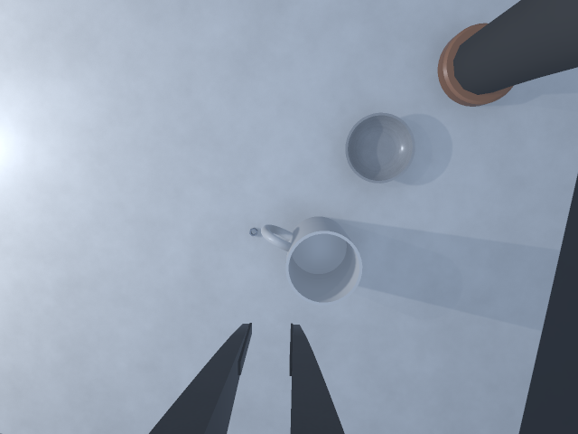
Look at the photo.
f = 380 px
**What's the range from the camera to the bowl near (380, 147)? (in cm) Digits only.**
46.3

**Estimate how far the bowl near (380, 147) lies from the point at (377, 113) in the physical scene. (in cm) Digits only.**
4.3

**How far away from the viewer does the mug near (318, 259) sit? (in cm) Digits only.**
48.5

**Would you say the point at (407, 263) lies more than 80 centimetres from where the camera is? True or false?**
false

